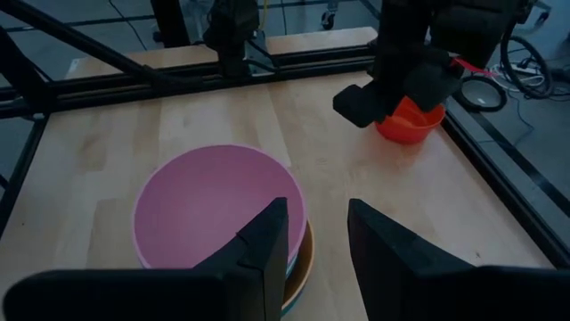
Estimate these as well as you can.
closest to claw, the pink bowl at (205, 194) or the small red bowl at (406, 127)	The pink bowl.
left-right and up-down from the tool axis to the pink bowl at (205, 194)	10.0 cm left, 8.6 cm down.
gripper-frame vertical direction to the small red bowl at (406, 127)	Down.
